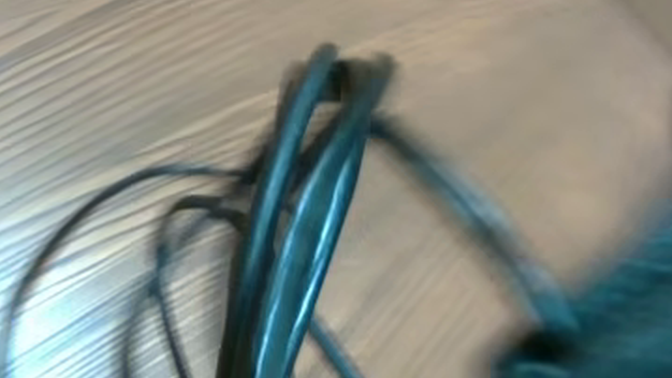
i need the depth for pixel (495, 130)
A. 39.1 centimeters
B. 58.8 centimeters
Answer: B
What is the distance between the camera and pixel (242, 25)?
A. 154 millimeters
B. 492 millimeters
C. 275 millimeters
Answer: B
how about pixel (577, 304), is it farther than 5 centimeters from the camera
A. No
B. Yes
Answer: B
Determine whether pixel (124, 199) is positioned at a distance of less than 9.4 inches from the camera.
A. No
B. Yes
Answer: A
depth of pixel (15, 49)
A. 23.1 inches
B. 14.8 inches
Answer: B
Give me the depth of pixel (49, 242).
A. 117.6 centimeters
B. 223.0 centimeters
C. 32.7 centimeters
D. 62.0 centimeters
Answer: C
